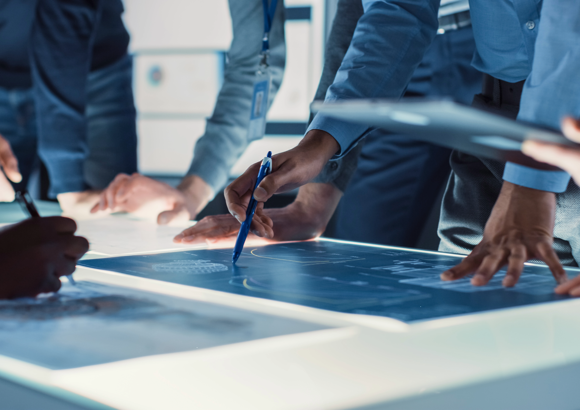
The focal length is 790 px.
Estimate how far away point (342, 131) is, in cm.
106.2
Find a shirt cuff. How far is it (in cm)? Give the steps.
Location: (536, 178)
Edge pixels: (503, 172), (567, 183)
Span in pixels = √((567 − 503)² + (183 − 172)²) = 65 px
Real span ≈ 7.3 cm
Depth = focal length × real span ÷ span in pixels = 790 × 7.3 ÷ 65 = 88.7 cm
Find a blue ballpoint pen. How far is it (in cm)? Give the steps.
Location: (251, 208)
Edge pixels: (232, 262), (271, 150)
Span in pixels = √((271 − 232)² + (262 − 150)²) = 119 px
Real span ≈ 14.3 cm
Depth = focal length × real span ÷ span in pixels = 790 × 14.3 ÷ 119 = 94.9 cm
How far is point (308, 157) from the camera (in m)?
1.03
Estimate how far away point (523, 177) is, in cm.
89.1
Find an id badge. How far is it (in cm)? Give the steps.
Location: (259, 106)
Edge pixels: (254, 139), (265, 70)
Span in pixels = √((265 − 254)² + (139 − 70)²) = 70 px
Real span ≈ 11.9 cm
Depth = focal length × real span ÷ span in pixels = 790 × 11.9 ÷ 70 = 134.3 cm
